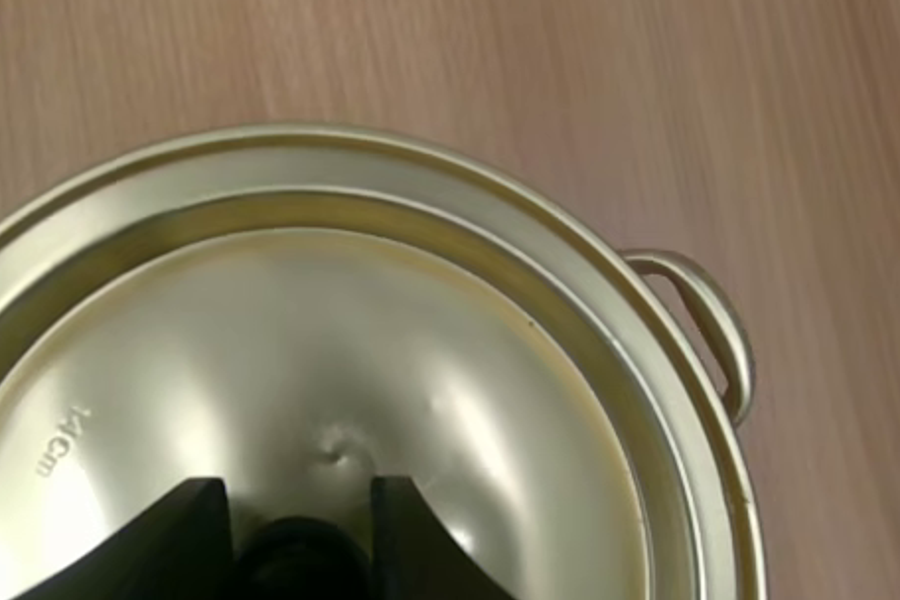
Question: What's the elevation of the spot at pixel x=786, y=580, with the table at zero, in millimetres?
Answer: approximately 0 millimeters

